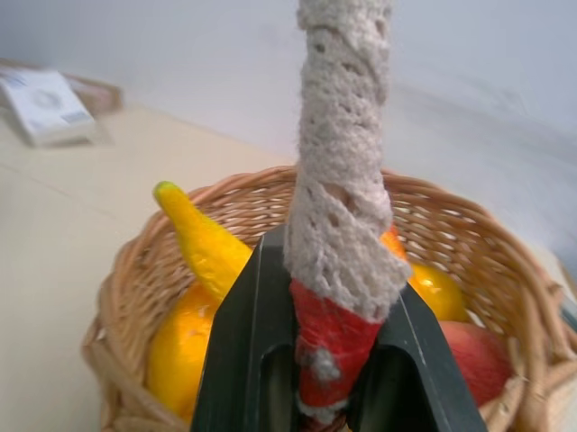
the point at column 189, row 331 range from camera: 182 millimeters.
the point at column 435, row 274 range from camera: 226 millimeters.
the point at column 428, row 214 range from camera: 234 millimeters.
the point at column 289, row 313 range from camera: 60 millimeters.
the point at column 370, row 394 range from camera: 62 millimeters.
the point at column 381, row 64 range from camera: 61 millimeters.
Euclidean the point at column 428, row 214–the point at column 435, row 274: 39 millimeters.
